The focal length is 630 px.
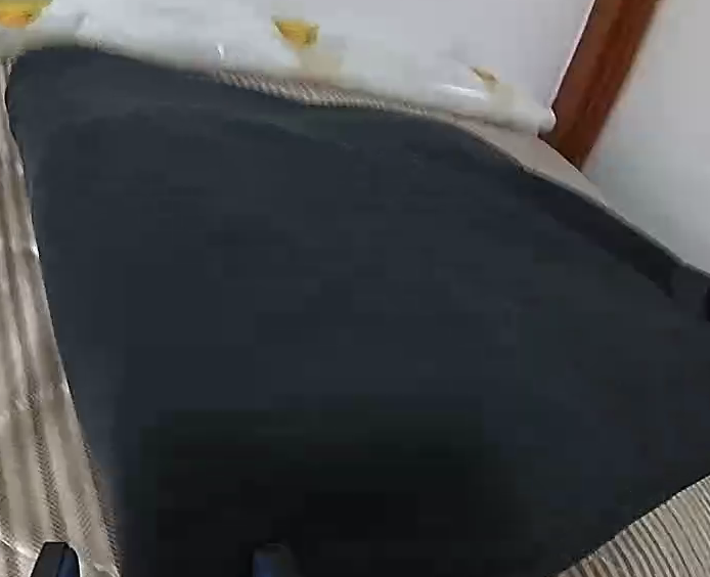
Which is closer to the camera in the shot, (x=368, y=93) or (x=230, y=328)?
(x=230, y=328)

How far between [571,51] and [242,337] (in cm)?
78.8

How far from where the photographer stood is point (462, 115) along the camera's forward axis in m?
0.656

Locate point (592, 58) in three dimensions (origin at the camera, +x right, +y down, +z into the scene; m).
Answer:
(0.331, -0.306, 0.757)

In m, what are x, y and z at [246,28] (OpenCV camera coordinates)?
(-0.079, -0.226, 0.506)

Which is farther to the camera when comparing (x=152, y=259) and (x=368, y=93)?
(x=368, y=93)

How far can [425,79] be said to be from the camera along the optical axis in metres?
0.616

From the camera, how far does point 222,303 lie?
152 mm

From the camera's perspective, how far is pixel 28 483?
6.41 inches

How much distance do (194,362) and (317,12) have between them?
0.522 meters

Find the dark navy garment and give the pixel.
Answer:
(379, 356)

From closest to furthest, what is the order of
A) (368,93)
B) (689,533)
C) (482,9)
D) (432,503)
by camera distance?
(432,503), (689,533), (368,93), (482,9)

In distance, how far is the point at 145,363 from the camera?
13.3 centimetres

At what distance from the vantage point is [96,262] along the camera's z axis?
0.153 meters

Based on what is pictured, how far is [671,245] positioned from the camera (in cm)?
73.6

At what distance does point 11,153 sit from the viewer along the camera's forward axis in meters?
0.301

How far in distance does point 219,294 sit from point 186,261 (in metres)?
0.014

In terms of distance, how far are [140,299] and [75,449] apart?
69 mm
